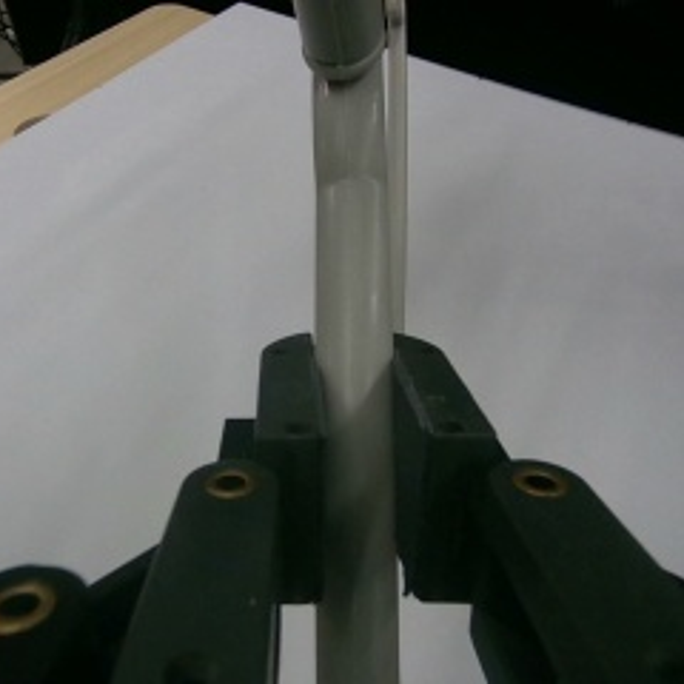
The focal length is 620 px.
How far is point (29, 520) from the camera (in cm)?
26.3
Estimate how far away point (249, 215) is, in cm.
39.5
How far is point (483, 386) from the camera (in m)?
0.318
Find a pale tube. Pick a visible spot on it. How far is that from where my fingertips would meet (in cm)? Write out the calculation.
Where the fingertips would meet: at (349, 383), depth ~ 11.4 cm
Pale tube: at (351, 326), depth ~ 10.6 cm
Forward = object depth - fingertip depth = 10.6 - 11.4 = -0.8 cm
Right of the fingertips ~ 0.0 cm
Down from the fingertips ~ -1.0 cm
Total distance = sqrt(forward**2 + right**2 + down**2) = sqrt((-0.8)**2 + 0.0**2 + (-1.0)**2) = 1.3 cm
